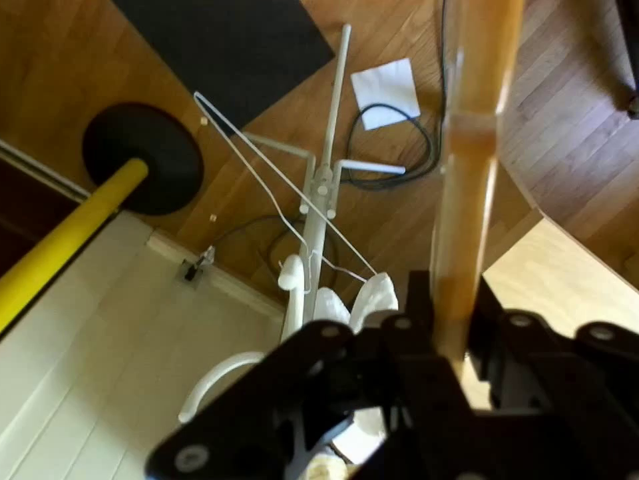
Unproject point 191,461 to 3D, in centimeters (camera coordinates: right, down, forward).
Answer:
(-2.1, 3.7, 8.4)

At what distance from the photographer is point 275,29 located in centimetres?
128.9

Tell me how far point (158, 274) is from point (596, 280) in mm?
1220

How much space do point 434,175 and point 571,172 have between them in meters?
0.409

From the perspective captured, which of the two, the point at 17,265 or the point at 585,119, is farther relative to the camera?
the point at 585,119

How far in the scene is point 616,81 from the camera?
1.277 metres

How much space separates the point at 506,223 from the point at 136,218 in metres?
1.236

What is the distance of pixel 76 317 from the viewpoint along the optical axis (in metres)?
1.259

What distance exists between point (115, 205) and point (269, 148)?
44.6 centimetres

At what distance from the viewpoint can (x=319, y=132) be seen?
1417 mm

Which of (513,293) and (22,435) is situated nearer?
(513,293)

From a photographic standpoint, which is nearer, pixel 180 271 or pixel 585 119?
pixel 585 119

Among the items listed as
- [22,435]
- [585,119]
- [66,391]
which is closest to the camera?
[22,435]

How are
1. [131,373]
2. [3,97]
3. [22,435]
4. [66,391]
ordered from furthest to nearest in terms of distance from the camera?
[3,97], [131,373], [66,391], [22,435]

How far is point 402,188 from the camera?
4.882 feet

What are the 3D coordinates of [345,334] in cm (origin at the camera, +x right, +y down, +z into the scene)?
(0.6, 2.3, 11.9)

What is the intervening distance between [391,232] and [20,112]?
3.725 ft

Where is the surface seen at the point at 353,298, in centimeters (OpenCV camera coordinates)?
(11.9, 20.4, 170.7)

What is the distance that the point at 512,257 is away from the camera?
749 millimetres

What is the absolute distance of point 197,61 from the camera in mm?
1345

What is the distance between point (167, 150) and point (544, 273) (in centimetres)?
110.5

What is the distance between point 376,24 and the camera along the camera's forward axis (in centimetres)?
126.3

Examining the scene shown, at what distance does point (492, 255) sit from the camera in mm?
774
